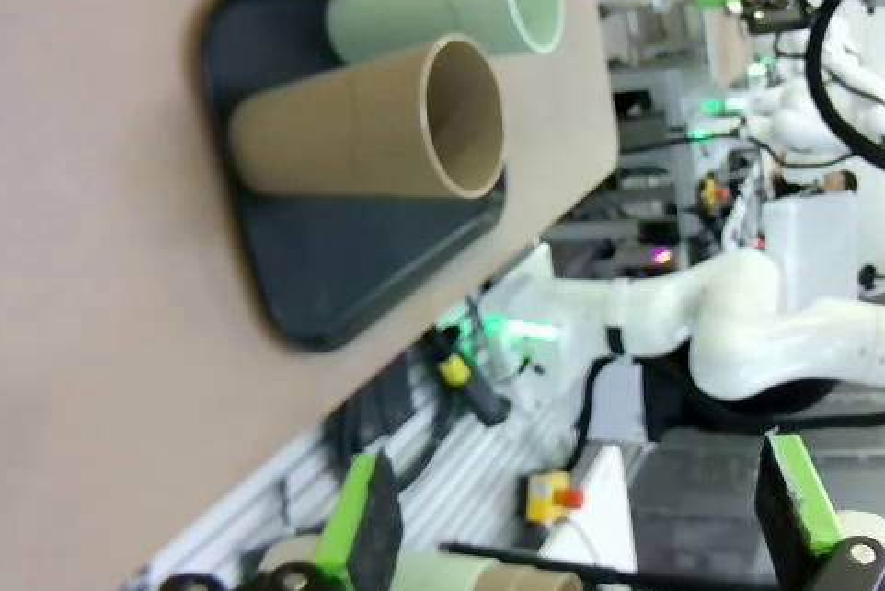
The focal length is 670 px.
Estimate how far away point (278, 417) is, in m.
0.42
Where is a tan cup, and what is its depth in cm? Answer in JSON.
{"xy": [402, 126], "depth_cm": 31.6}
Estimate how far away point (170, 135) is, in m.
0.35
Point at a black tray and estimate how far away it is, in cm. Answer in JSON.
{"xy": [335, 260], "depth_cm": 48.0}
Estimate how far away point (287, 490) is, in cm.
60.7
